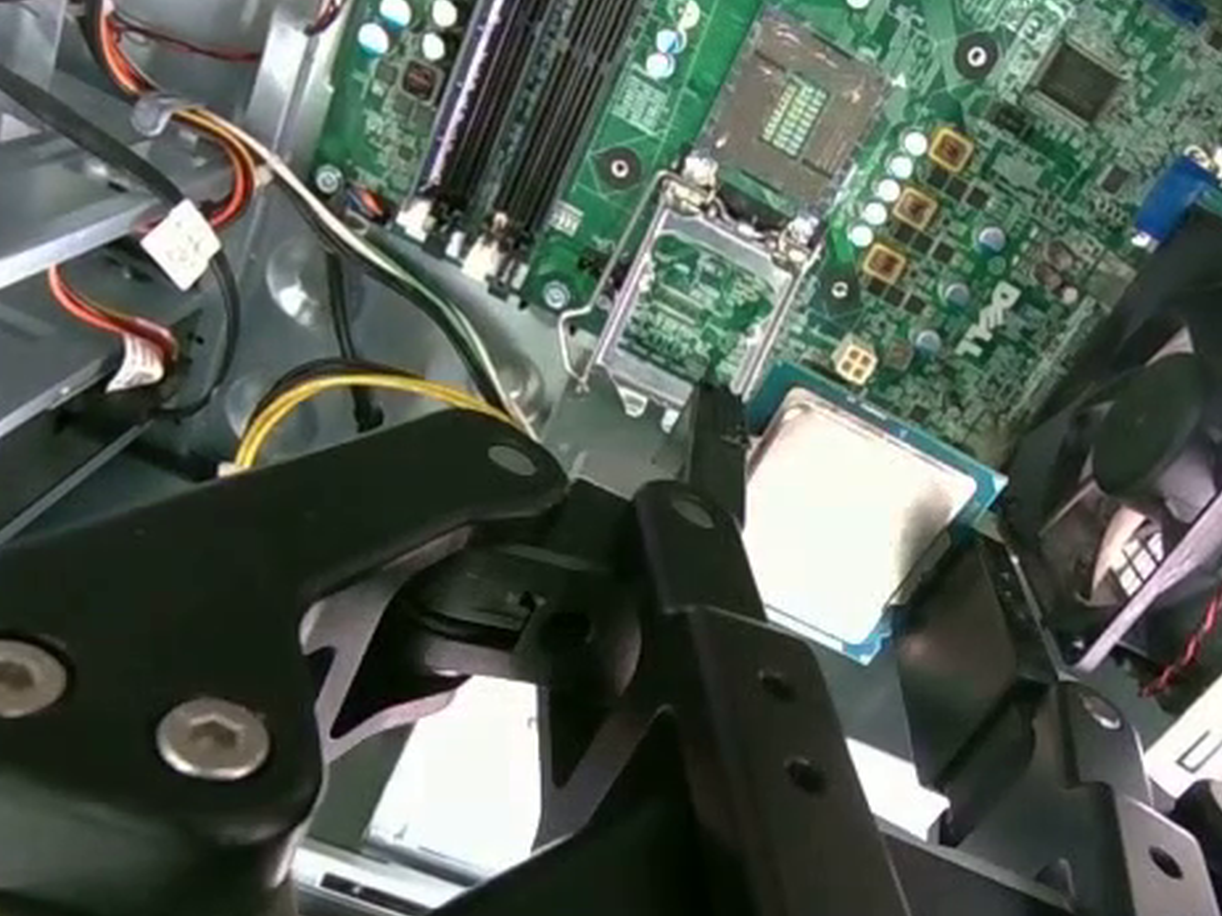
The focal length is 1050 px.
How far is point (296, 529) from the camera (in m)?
0.086
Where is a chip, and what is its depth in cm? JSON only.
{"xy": [1075, 83], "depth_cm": 29.3}
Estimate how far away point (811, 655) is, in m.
0.097
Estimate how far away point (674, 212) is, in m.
0.305
